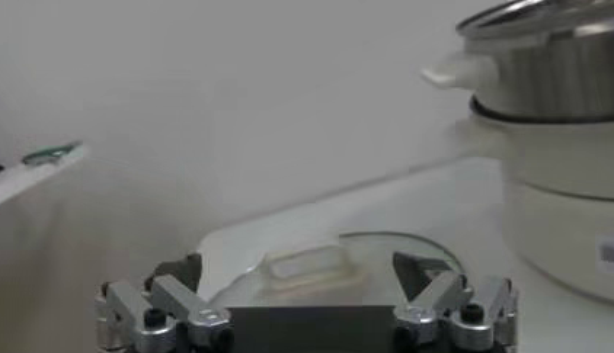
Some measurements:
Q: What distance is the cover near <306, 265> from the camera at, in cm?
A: 46.9 centimeters
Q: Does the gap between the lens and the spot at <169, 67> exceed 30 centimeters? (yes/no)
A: yes
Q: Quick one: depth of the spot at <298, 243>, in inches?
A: 25.4 inches
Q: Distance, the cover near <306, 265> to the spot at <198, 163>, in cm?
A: 37.9 centimeters
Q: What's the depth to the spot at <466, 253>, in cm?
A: 50.0 centimeters
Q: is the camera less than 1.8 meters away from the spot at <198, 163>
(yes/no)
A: yes
